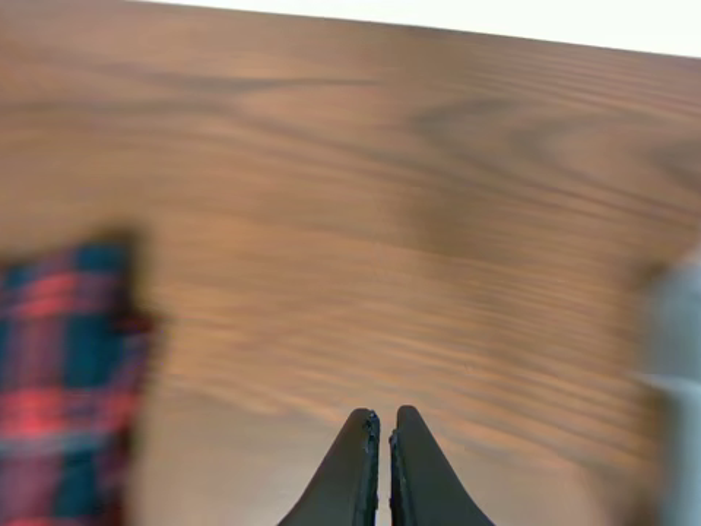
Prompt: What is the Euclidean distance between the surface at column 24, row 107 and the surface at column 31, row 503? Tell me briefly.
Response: My estimate is 0.349 metres.

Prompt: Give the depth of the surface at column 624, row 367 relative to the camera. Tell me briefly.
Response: That's 0.334 metres.

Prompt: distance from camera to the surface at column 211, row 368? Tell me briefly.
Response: Close to 0.370 metres.

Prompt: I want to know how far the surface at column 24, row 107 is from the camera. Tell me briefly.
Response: Somewhere near 0.456 metres.

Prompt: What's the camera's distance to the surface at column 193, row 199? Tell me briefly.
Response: Estimated at 0.410 metres.

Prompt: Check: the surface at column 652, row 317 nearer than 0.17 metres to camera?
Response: No.

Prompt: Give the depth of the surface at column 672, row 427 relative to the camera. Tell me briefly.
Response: Its depth is about 0.317 metres.

